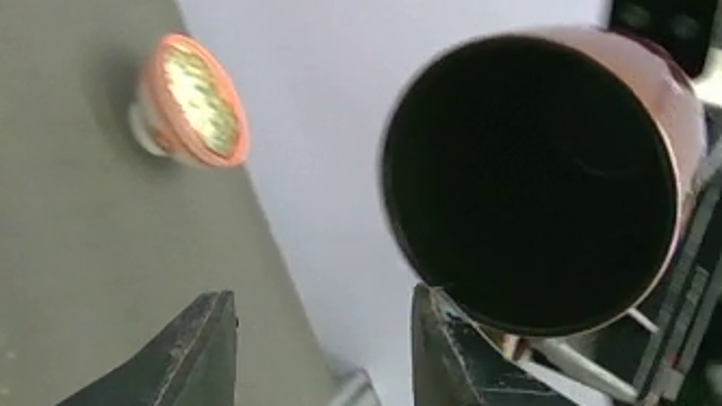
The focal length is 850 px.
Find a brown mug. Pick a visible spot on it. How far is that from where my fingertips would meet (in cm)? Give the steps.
Where the fingertips would meet: pixel (320, 310), depth: about 14.9 cm
Brown mug: pixel (543, 150), depth: about 23.8 cm
Ahead = object depth - fingertip depth = 23.8 - 14.9 = 8.9 cm
Right of the fingertips: about 6.3 cm
Down from the fingertips: about -3.3 cm
Straight-line distance = sqrt(ahead^2 + right^2 + down^2) = sqrt(8.9^2 + 6.3^2 + (-3.3)^2) = 11.4 cm
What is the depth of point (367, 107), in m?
0.856
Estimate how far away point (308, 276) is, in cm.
89.9
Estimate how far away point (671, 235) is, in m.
0.170
